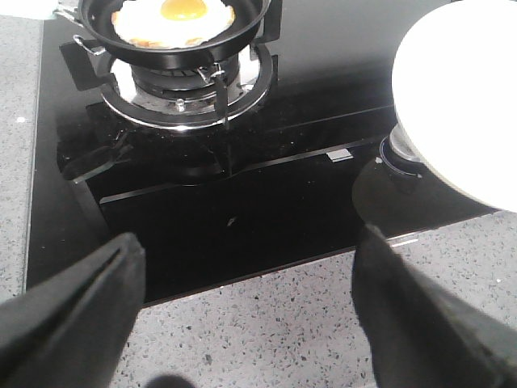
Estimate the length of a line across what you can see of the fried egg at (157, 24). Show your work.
Physical size ~ 10.3 cm
Edge pixels: (113, 24), (231, 24)
Size in pixels = 231 - 113 = 118 px
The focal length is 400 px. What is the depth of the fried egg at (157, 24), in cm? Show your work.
Distance = focal length * physical size / size in pixels = 400 * 10.3 / 118 = 34.9 cm
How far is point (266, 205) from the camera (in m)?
0.312
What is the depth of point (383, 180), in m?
0.328
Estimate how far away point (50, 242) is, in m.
0.291
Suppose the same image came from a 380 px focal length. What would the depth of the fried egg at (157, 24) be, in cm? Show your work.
Distance = focal length * physical size / size in pixels = 380 * 10.3 / 118 = 33.2 cm
